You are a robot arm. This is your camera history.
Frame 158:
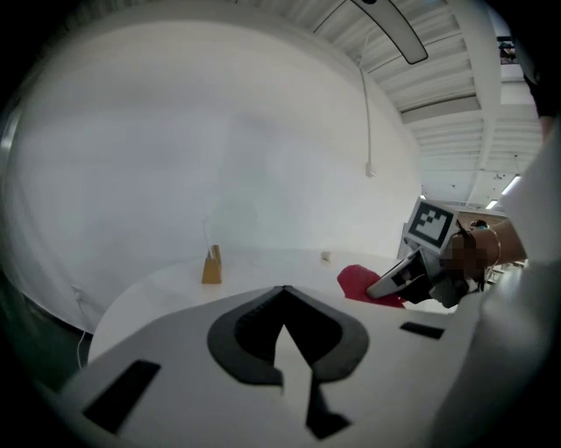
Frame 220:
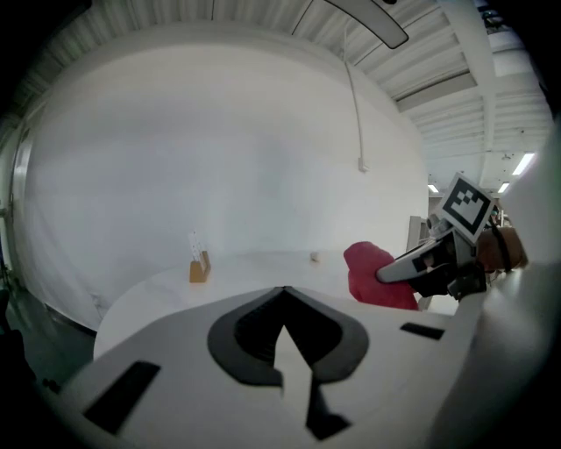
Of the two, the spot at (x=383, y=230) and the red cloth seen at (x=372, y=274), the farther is the spot at (x=383, y=230).
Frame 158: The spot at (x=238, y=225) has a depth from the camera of 50.0 cm.
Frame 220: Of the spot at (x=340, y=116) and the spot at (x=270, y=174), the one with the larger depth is the spot at (x=340, y=116).
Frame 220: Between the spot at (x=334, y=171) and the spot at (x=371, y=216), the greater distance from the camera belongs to the spot at (x=371, y=216).
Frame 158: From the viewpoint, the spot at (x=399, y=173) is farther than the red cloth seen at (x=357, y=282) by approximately 79.6 cm.
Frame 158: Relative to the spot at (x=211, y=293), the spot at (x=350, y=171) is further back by 46.7 cm.
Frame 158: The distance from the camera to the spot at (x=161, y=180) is 35.8 cm.
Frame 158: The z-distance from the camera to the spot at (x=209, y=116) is 38.2 cm.
